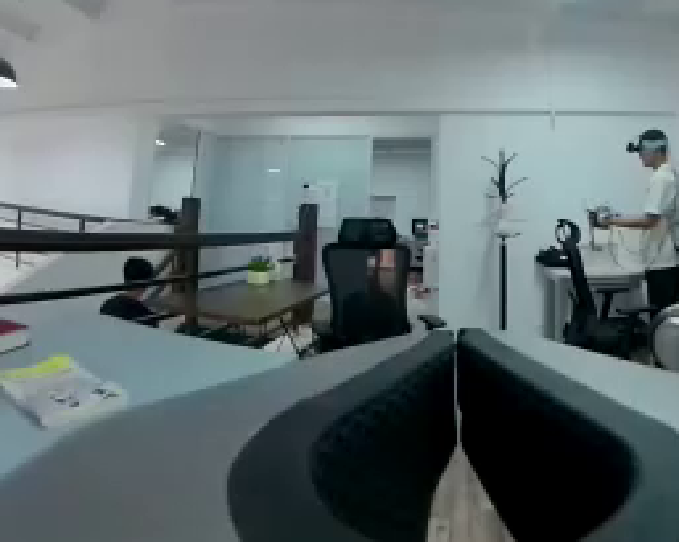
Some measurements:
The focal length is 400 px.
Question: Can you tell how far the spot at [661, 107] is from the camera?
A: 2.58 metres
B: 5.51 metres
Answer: A

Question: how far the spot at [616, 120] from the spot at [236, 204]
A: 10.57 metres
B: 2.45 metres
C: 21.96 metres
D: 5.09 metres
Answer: D

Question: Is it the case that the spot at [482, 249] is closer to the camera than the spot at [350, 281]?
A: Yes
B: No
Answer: B

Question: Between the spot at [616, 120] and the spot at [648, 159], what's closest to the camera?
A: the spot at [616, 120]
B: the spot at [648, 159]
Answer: B

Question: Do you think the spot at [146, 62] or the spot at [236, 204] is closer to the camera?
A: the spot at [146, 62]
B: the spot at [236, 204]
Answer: A

